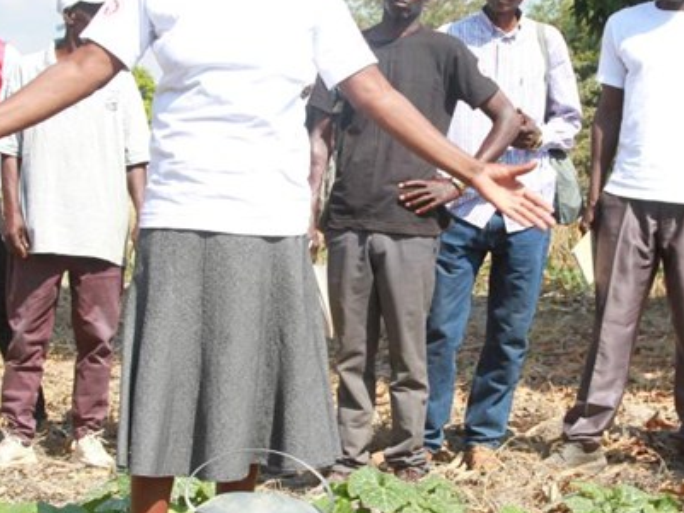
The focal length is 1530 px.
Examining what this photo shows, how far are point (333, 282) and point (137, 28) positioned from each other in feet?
6.90

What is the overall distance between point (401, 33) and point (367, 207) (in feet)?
2.25

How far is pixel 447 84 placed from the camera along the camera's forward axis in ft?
18.9

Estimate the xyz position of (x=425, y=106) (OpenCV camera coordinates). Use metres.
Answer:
(0.31, -0.56, 5.71)

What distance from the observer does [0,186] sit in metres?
6.44

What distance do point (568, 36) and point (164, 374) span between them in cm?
2150

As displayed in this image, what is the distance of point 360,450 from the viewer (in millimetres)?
5803

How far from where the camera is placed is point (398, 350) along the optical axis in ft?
18.9

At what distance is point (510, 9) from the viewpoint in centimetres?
614

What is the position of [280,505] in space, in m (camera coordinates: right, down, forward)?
(-0.15, 0.60, 3.73)

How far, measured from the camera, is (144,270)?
3.94 metres

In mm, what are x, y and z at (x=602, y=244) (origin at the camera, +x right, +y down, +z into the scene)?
(1039, -47, 6031)

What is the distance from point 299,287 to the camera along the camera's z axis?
4.00 meters

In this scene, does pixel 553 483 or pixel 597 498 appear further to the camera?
pixel 553 483

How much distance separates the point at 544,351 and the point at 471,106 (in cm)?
422

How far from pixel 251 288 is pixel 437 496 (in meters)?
1.01

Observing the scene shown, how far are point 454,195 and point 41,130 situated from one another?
5.79ft

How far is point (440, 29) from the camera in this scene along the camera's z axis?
604 centimetres

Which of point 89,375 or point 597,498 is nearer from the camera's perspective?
point 597,498

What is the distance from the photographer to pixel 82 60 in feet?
12.6

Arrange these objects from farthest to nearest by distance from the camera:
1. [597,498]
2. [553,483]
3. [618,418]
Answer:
1. [618,418]
2. [553,483]
3. [597,498]

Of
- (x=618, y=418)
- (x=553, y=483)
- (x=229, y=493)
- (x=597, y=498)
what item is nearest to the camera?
(x=229, y=493)

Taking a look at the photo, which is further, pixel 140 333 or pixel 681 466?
pixel 681 466
